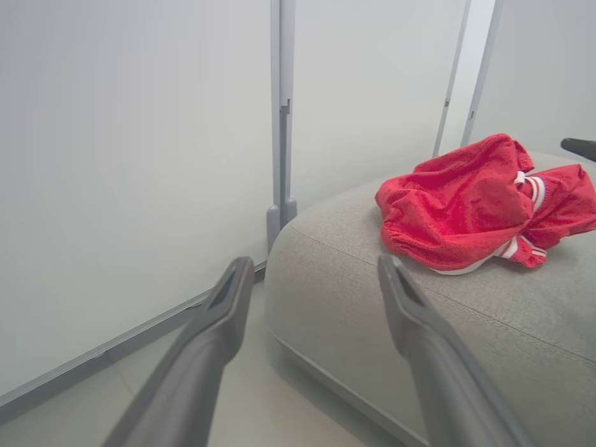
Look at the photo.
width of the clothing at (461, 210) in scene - 15.2cm
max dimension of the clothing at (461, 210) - 27.6cm
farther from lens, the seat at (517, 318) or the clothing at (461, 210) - The clothing
